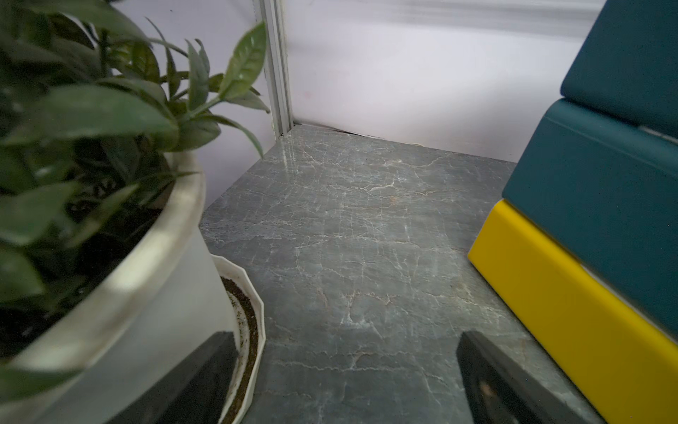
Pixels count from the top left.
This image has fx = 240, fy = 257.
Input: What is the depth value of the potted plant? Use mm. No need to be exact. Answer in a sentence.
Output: The z-distance from the camera to the potted plant is 62 mm.
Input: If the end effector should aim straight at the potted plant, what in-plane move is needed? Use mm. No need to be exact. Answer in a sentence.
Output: For the TCP to aim directly at the potted plant, the required in-plane correction is 60 mm to the left and 41 mm up.
